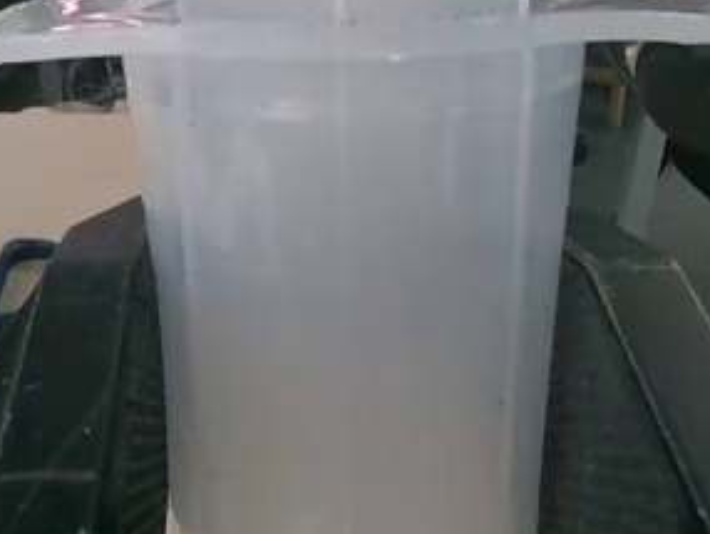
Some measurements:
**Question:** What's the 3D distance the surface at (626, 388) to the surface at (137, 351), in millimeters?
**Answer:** Just about 35mm.

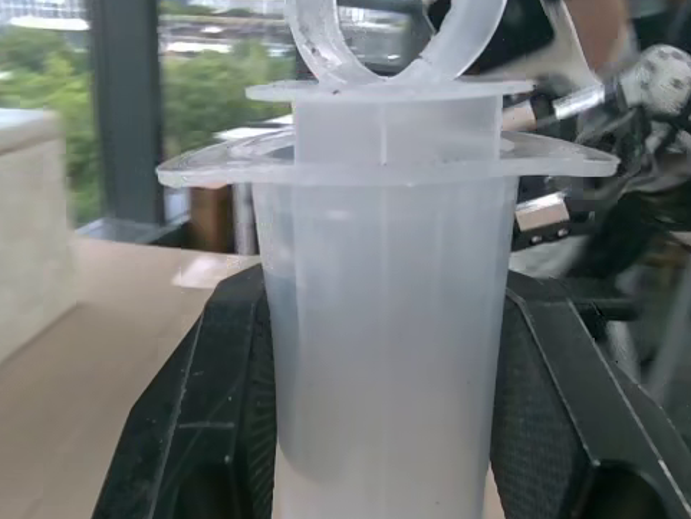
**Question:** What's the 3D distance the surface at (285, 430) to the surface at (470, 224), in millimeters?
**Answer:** Just about 40mm.

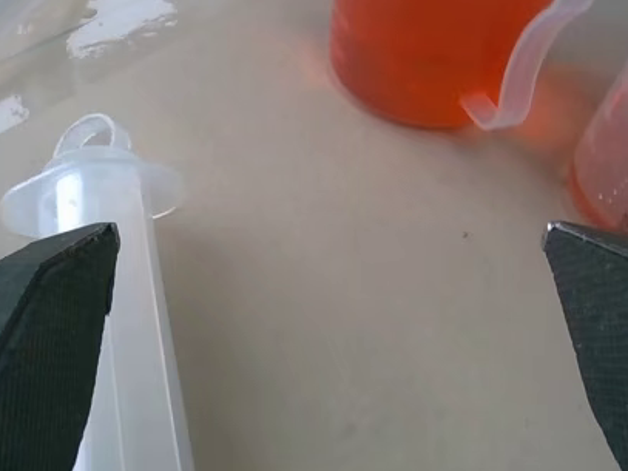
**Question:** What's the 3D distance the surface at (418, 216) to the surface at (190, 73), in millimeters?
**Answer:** Just about 110mm.

